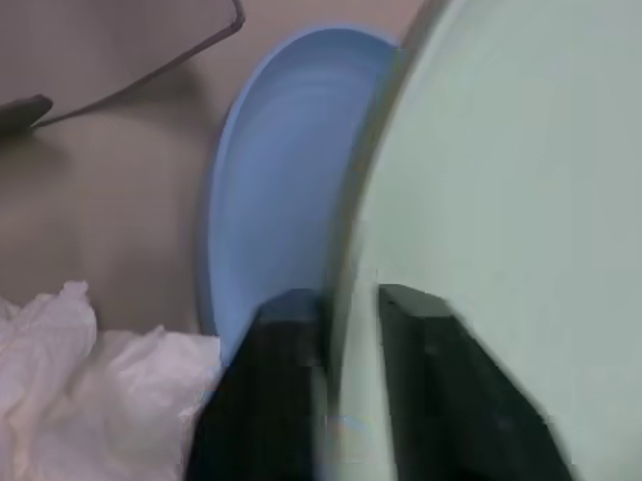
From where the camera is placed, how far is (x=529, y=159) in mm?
134

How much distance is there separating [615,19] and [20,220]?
14.8cm

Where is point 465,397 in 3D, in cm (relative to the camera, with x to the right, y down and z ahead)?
(1.7, 1.8, 7.2)

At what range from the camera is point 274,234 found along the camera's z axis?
0.217 meters

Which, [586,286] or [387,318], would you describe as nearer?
[387,318]

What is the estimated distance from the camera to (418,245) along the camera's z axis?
0.394ft

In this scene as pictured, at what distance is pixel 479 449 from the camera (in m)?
0.066

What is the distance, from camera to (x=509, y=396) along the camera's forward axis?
7.5 centimetres

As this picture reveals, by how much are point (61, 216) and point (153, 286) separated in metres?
0.035

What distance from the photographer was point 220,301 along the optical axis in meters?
0.190

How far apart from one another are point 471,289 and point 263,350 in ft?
0.223

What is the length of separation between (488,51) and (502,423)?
7.4 cm

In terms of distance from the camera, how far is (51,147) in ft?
0.527

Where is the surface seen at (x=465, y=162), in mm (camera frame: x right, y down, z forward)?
(28, -16, 123)

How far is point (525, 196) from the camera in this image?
136mm

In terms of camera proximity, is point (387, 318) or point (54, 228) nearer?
point (387, 318)

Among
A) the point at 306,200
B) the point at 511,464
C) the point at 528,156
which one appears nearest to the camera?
the point at 511,464

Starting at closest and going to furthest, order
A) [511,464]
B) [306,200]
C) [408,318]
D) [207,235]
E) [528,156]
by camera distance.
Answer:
[511,464] → [408,318] → [528,156] → [207,235] → [306,200]

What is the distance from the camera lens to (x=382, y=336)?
0.319ft

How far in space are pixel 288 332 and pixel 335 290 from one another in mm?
14

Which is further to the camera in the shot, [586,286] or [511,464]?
[586,286]

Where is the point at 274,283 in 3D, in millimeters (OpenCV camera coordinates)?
(-17, 15, 214)

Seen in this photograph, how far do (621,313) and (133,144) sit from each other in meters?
0.146
